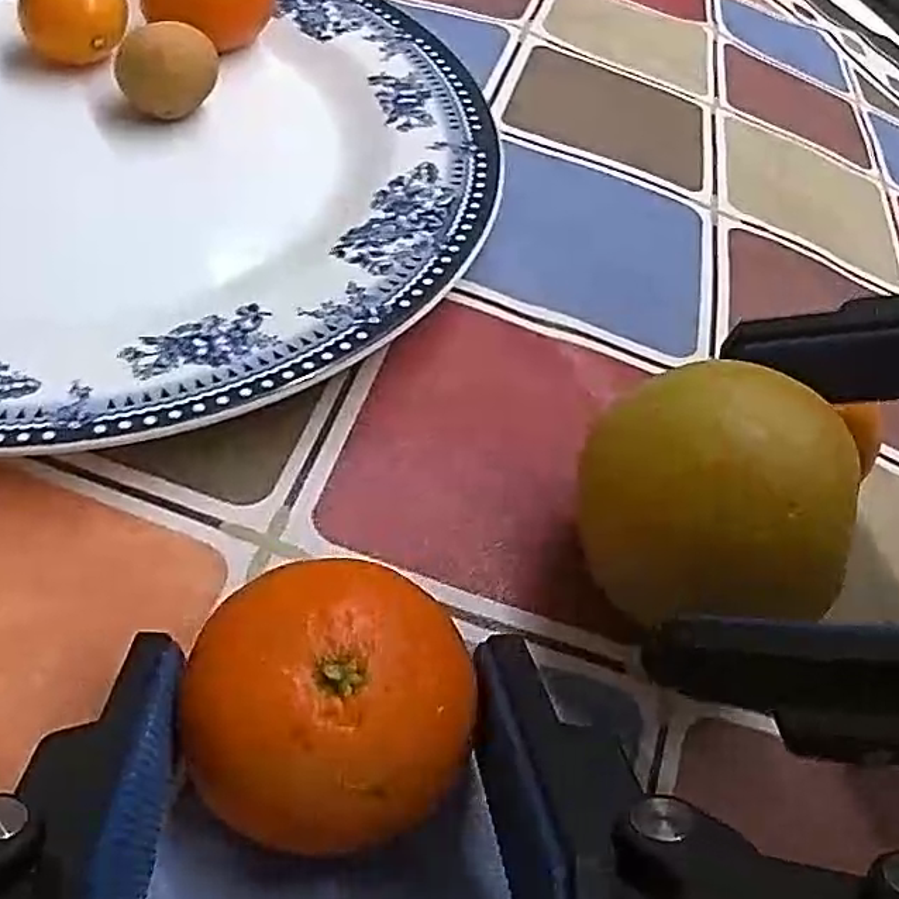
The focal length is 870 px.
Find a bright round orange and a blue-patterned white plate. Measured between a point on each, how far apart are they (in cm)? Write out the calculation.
Bright round orange: pixel (329, 706), depth ≈ 9.8 cm
Blue-patterned white plate: pixel (85, 268), depth ≈ 17.7 cm
Gap in the image plane ≈ 8.5 cm
Depth gap = 17.7 − 9.8 = 7.9 cm
Total distance = √(gap in the image plane² + depth gap²) = √(8.5² + 7.9²) = 11.6 cm
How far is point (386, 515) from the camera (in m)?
0.154
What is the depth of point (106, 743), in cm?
9.1
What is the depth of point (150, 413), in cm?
14.4
